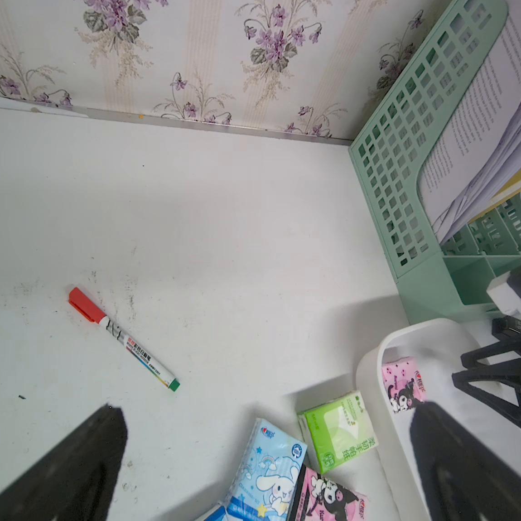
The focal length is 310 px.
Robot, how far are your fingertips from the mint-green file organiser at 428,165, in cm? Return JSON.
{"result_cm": 41.2}
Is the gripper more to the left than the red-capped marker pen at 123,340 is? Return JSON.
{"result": false}
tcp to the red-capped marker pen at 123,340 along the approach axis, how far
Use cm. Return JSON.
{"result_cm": 17.3}
